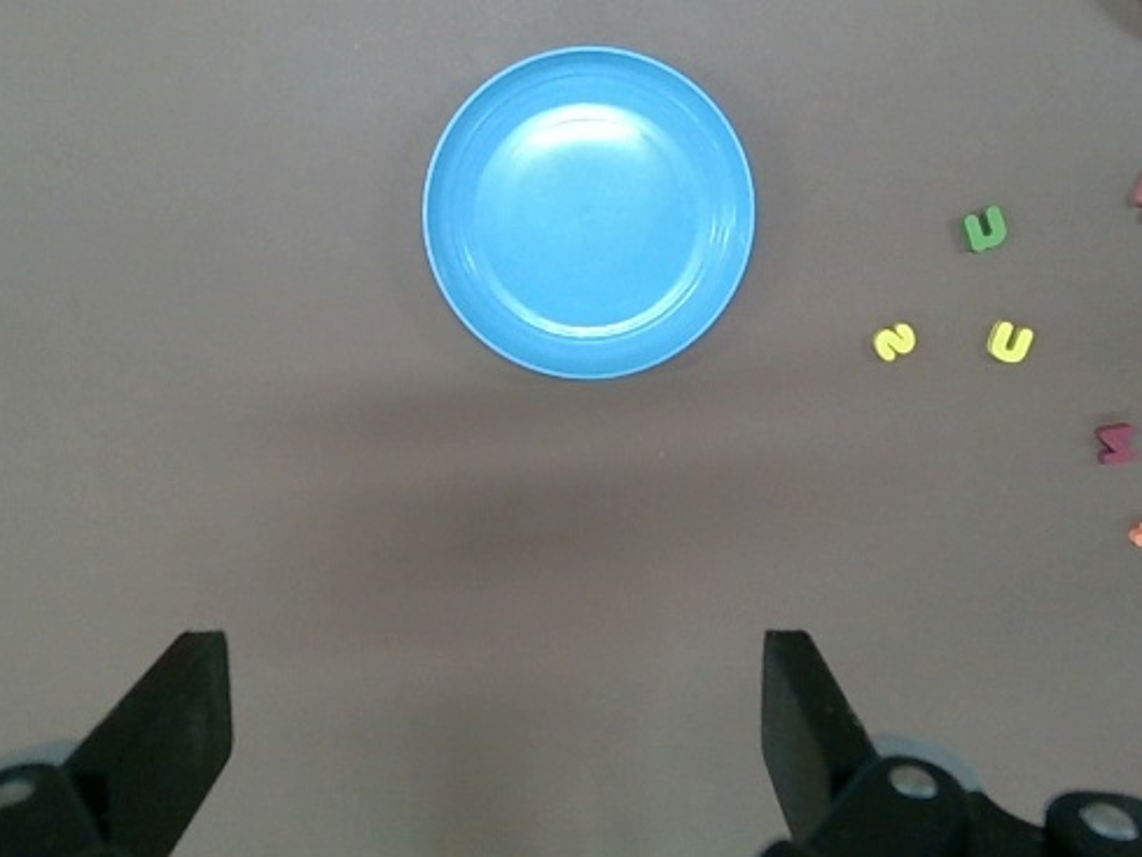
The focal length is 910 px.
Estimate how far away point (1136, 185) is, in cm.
56.2
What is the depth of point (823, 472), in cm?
58.9
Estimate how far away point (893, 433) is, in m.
0.58
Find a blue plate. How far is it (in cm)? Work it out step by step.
Pixel: (587, 187)
Edges: (423, 212), (753, 212)
Apparent size = 753 - 423 = 330 px
True size ≈ 19.6 cm
Depth = focal length * true size / apparent size = 910 * 19.6 / 330 = 54.0 cm
